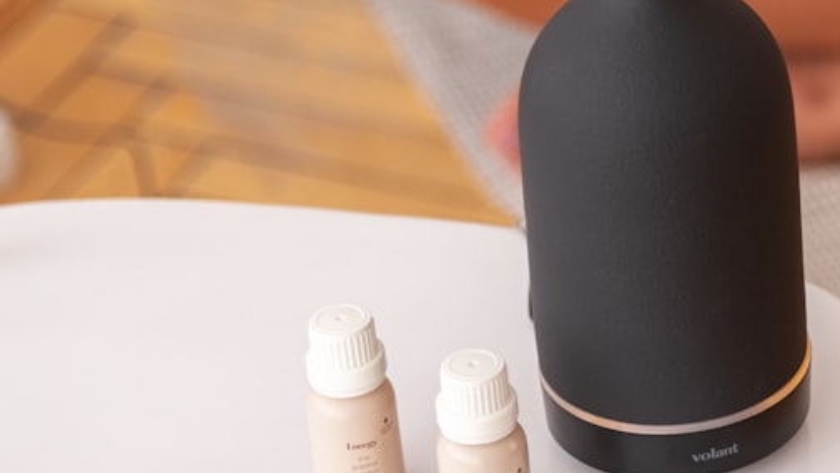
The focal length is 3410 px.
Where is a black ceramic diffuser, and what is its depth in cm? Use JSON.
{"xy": [664, 224], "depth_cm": 108.7}
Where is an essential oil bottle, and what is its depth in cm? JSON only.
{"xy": [353, 417], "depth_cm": 111.0}
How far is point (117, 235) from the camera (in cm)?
125.0
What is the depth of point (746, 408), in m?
1.121
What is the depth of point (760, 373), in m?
1.120
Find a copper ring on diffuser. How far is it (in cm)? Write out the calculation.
Pixel: (684, 425)
Edge pixels: (561, 408), (800, 382)
Apparent size = sqrt((800 - 561)**2 + (408 - 382)**2) = 240 px
Physical size ~ 7.9 cm
Depth = focal length * physical size / apparent size = 3410 * 7.9 / 240 = 112.2 cm
